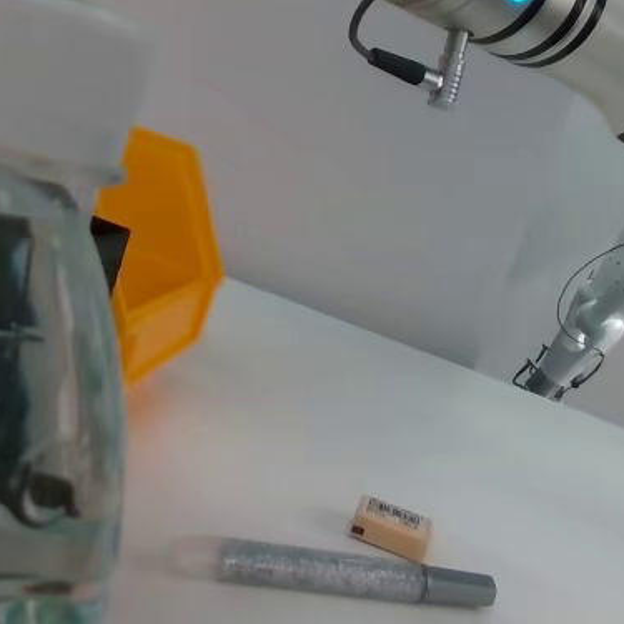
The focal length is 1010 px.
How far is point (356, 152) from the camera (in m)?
0.795
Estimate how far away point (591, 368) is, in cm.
202.0
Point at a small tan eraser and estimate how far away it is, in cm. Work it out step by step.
Position in the image: (386, 526)
Opposite edges: (355, 515), (428, 541)
Size in pixels = √((428 − 355)² + (541 − 515)²) = 77 px
Actual size ≈ 3.2 cm
Depth = focal length × actual size ÷ size in pixels = 1010 × 3.2 ÷ 77 = 42.0 cm
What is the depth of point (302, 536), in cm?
40.9
